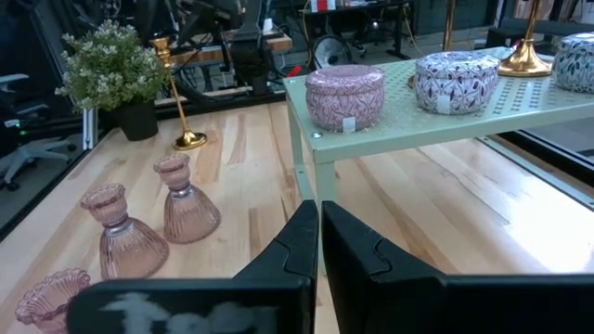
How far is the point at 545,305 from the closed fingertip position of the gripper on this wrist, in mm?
76

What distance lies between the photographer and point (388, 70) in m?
0.376

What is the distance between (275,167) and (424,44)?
3.813 metres

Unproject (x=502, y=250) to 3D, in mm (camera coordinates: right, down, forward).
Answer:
(200, 82, 288)

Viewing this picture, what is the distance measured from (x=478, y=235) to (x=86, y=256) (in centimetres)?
42.9

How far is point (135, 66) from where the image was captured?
0.535 m

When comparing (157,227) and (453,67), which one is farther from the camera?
(157,227)

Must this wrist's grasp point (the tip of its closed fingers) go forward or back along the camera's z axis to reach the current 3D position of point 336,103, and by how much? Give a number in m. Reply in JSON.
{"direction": "forward", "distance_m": 0.110}

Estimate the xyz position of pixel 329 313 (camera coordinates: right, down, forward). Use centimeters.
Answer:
(3.0, 12.6, 25.7)

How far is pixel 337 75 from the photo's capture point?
234 mm

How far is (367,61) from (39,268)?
347.5 centimetres

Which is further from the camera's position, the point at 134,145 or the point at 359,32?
the point at 359,32

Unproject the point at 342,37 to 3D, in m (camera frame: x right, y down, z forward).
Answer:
(0.543, -1.434, 3.391)

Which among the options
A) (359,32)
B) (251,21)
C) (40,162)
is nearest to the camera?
(251,21)

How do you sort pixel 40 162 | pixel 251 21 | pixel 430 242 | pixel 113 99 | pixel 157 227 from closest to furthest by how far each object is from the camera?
pixel 430 242 → pixel 157 227 → pixel 113 99 → pixel 251 21 → pixel 40 162

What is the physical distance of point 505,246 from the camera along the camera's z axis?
292mm

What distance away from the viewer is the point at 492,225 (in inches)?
12.48

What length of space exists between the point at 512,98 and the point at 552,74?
0.168 ft

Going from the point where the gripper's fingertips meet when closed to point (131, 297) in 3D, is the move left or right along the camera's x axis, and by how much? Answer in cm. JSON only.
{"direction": "left", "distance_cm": 2.9}

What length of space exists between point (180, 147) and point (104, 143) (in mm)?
193

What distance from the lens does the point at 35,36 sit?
223.1 cm

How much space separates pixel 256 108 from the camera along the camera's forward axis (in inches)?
27.68

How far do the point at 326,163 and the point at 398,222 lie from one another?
159 mm

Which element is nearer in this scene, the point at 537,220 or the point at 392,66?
the point at 537,220

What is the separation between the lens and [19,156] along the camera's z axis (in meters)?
2.205

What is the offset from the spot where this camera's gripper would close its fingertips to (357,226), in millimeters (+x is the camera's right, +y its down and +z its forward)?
(7, -2, -26)

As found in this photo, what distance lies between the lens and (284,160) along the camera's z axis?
483 mm
